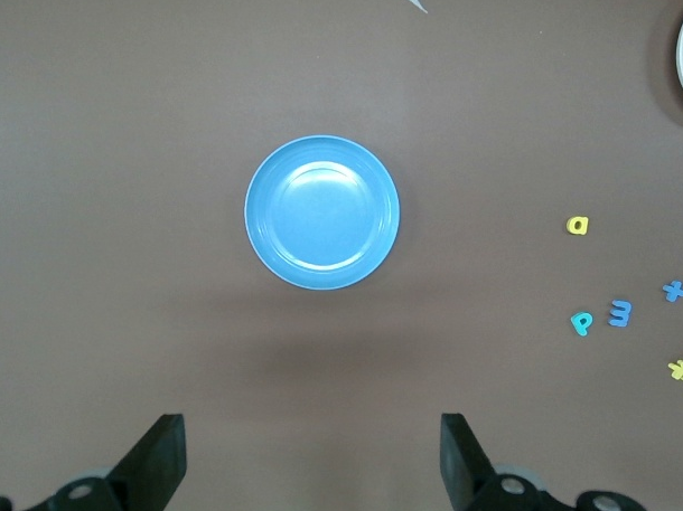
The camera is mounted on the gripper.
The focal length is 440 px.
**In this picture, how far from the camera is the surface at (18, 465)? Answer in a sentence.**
The distance between the camera and the surface at (18, 465) comes out to 0.620 m.

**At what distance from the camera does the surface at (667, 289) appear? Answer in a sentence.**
Along the camera's viewing axis, the surface at (667, 289) is 0.601 m out.

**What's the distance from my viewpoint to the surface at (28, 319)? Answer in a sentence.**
The distance between the lens and the surface at (28, 319) is 0.588 m.

